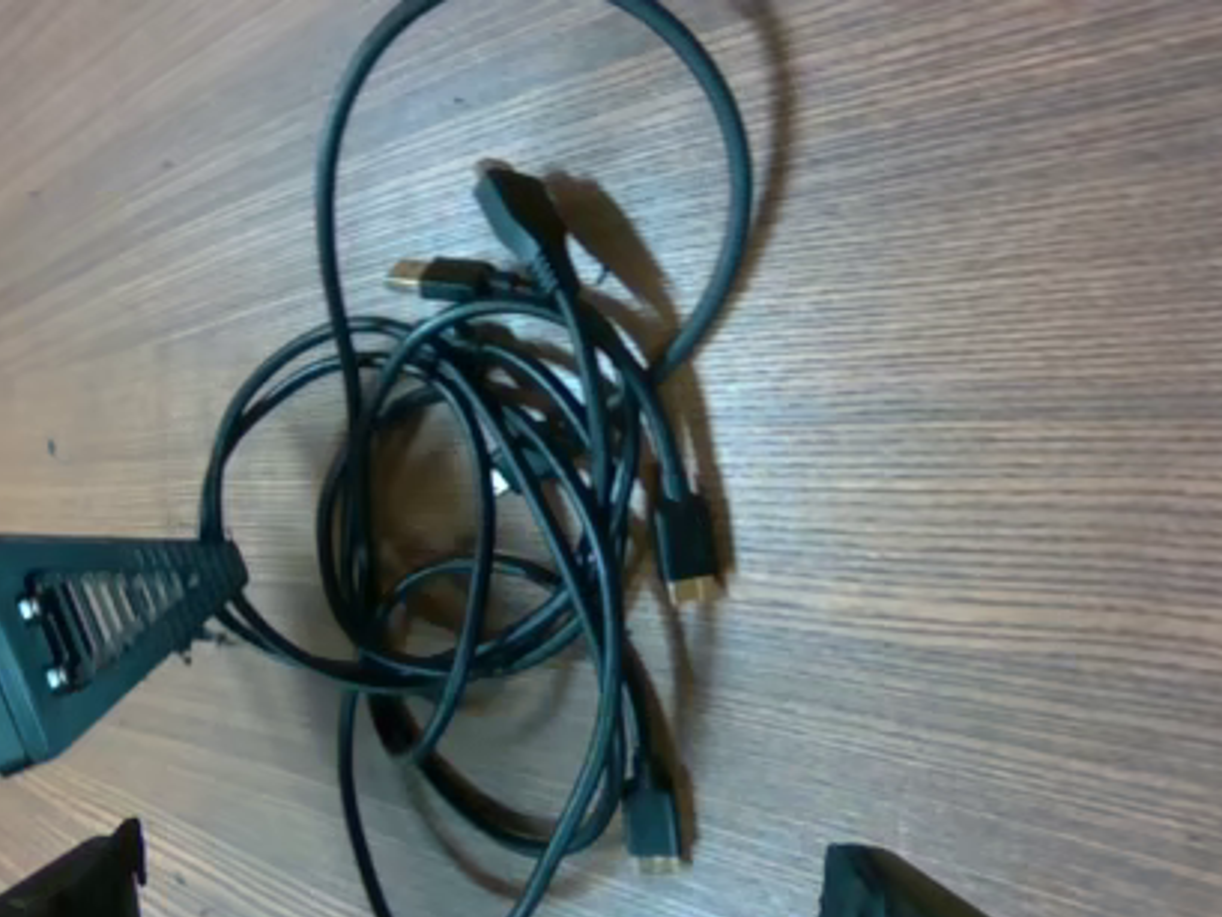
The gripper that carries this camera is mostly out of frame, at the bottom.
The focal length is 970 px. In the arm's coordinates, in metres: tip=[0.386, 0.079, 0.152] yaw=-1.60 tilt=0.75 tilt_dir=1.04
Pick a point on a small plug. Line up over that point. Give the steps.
Small plug: at (685, 518)
Where the gripper would land: (949, 640)
Offset right in the picture ≈ -0.064 m
Offset up in the picture ≈ 0.024 m
Picture right, in the arm's axes = (cos(yaw), sin(yaw)) = (cos(-1.60), sin(-1.60)) = (-0.029, -1.000)
Picture up, in the arm's axes = (-sin(yaw), cos(yaw)) = (1.000, -0.029)
Move = offset right · picture right + offset up · picture up = -0.064 · (-0.029, -1.000) + 0.024 · (1.000, -0.029) = (0.026, 0.063) m
New position = tip + move = (0.386, 0.079) + (0.026, 0.063) = (0.412, 0.142) m
Length of the move = √(0.026² + 0.063²) = 0.068 m
Already lined up (within 0.02 m)? 0.068 ≥ 0.02, so no
